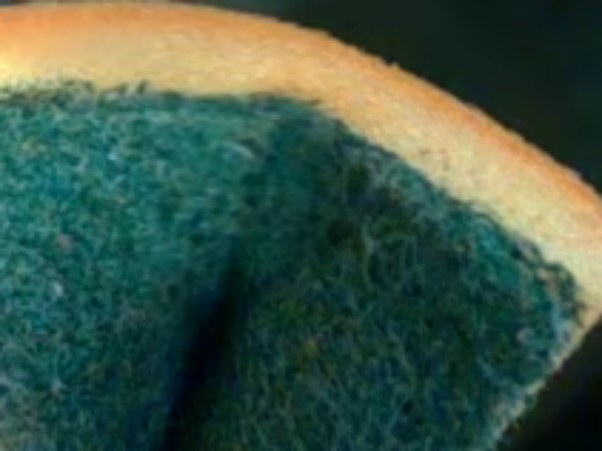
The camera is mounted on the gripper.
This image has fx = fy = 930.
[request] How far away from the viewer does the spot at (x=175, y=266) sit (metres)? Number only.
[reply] 0.073
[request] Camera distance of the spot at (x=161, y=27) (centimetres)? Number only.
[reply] 7.3
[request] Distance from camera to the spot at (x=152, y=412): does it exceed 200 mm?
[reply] Nope.
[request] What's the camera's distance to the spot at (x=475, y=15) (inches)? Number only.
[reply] 8.7
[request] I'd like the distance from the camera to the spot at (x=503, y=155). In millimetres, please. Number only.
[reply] 71
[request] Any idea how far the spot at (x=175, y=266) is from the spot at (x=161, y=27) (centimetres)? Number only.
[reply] 1.9
